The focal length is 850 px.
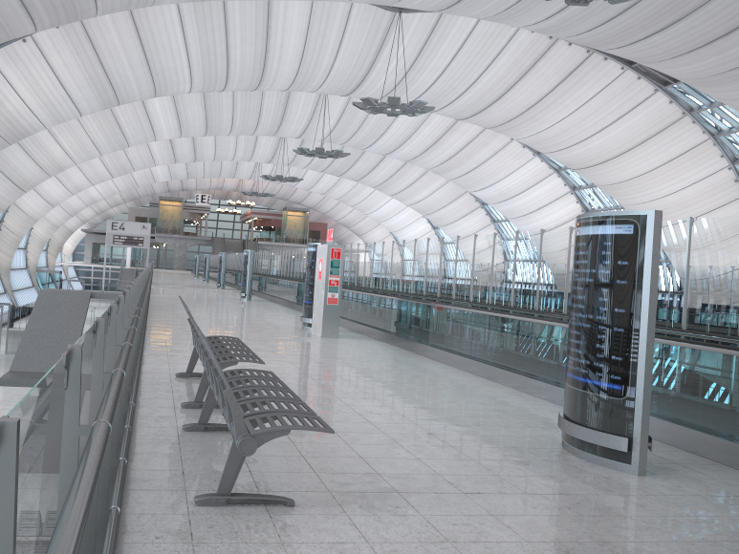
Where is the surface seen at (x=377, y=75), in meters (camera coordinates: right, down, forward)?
(0.42, -11.12, 46.66)

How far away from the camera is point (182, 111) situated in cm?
6029

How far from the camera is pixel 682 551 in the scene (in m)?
4.35

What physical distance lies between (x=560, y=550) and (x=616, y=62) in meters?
43.6

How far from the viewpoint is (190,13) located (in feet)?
131

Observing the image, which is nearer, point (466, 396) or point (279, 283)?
point (466, 396)

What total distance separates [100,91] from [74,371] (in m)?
44.7

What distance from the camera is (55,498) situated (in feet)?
6.39

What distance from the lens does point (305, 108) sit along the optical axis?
2437 inches

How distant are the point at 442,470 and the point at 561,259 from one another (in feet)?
25.7

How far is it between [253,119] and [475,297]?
4947 cm

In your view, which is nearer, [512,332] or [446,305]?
[512,332]

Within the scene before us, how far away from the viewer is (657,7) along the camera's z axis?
30.8 metres

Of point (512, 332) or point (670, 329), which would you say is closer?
point (670, 329)

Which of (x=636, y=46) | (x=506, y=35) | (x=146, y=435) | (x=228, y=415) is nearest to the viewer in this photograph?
(x=228, y=415)

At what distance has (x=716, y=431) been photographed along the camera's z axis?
275 inches

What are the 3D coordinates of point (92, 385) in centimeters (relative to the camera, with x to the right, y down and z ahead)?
(-97, 38, 293)

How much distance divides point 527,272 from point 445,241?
14.0ft

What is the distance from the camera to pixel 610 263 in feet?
20.7

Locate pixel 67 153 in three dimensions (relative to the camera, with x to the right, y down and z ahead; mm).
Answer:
(-21782, -8923, 60386)

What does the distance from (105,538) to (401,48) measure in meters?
42.7

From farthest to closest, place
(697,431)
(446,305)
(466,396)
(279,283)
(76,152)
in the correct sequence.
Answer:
(76,152) → (279,283) → (446,305) → (466,396) → (697,431)

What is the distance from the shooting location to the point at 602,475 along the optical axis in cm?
599
